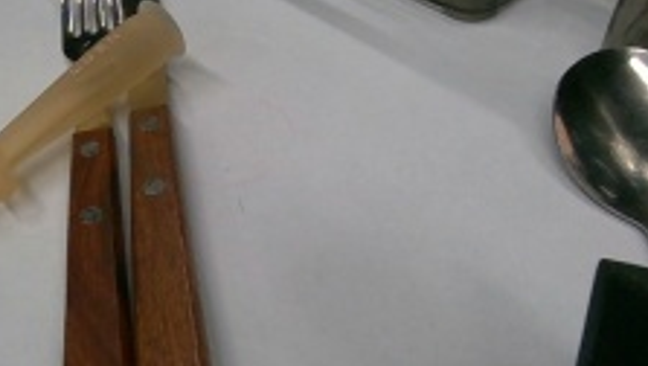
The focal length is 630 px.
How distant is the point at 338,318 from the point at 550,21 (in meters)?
0.14

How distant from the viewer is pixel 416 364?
0.14 meters

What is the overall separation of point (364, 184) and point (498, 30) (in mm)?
84

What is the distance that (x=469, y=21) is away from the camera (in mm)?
231

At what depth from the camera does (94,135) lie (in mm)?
179

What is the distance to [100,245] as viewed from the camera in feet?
0.49

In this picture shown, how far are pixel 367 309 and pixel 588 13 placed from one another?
0.466 feet

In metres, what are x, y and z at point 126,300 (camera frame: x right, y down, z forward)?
(-0.047, 0.028, 0.144)

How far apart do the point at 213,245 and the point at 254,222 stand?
0.01m

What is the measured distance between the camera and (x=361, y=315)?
149 millimetres

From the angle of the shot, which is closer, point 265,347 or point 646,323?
point 646,323

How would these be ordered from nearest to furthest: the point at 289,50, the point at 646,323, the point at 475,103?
the point at 646,323
the point at 475,103
the point at 289,50

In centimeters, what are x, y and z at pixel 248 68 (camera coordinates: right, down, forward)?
(-2.6, -3.8, 21.5)

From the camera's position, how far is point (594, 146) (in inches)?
6.87

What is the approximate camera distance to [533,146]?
0.19 m

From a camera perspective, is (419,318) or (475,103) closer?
(419,318)

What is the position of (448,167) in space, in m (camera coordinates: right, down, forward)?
(0.033, -0.004, 0.183)

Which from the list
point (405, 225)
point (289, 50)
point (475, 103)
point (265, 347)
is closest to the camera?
point (265, 347)

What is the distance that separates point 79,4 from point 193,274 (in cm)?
15.0

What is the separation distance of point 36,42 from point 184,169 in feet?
0.32

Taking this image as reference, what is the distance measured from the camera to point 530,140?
0.623ft

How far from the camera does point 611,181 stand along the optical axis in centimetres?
17.1

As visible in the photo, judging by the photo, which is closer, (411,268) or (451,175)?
(411,268)
